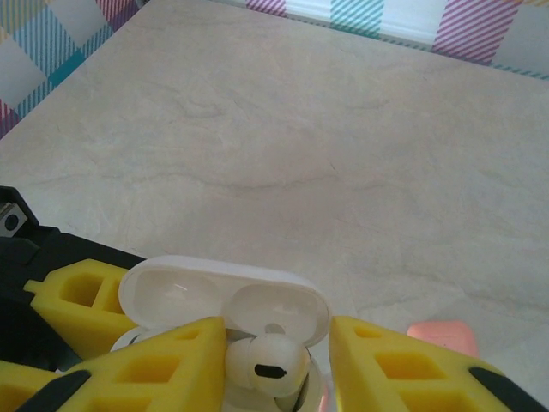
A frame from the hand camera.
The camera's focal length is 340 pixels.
Using clock directions with 12 straight ahead, is the salmon-pink case near <442, 335> nearer 9 o'clock or 3 o'clock for someone behind the camera facing the same way? Answer in JSON. -> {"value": "3 o'clock"}
Turning the photo upside down by flipping it top to bottom, on which side would the salmon-pink case near <442, 335> appear, left or right? Answer in JSON. -> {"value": "right"}
